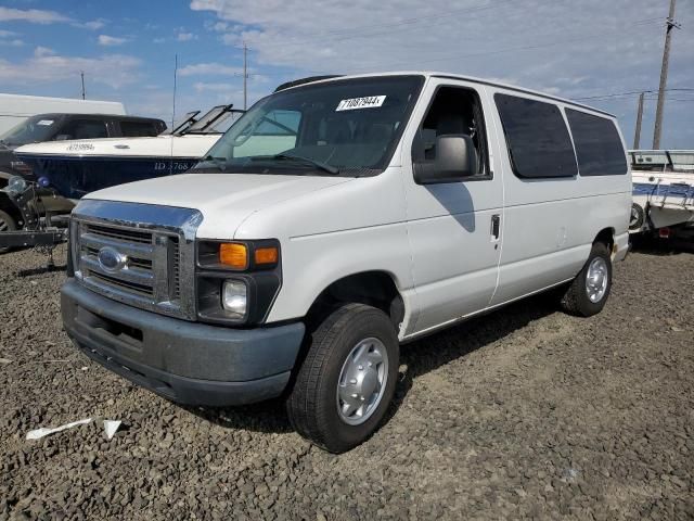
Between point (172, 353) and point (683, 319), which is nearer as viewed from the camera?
point (172, 353)

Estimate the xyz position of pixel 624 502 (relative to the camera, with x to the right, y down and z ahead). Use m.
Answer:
(1.35, 1.17, 2.79)

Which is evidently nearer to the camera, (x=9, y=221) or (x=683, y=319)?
(x=683, y=319)

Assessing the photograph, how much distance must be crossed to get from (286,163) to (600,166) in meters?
3.43

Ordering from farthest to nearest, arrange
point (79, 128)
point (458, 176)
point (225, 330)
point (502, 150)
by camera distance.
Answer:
point (79, 128), point (502, 150), point (458, 176), point (225, 330)

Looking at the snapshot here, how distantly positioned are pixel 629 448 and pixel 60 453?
3156mm

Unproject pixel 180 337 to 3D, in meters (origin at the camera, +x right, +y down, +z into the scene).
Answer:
(-0.76, 0.35, 2.63)

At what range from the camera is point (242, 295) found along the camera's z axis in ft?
8.56

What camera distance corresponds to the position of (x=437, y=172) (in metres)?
3.31

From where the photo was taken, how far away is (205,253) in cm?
263

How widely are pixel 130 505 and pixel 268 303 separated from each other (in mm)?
1158

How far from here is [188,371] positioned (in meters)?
2.66

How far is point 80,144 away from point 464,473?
25.2 ft

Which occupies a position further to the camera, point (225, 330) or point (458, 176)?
point (458, 176)

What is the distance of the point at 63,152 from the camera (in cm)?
846

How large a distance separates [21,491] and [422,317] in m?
2.30

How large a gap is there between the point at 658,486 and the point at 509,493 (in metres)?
0.78

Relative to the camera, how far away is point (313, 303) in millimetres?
3045

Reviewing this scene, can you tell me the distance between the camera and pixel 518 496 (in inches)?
111

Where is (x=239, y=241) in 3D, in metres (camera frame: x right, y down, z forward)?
(-0.48, -0.08, 2.55)

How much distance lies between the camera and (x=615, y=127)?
19.8ft

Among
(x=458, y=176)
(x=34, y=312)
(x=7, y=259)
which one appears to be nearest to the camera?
(x=458, y=176)

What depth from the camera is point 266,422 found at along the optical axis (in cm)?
351
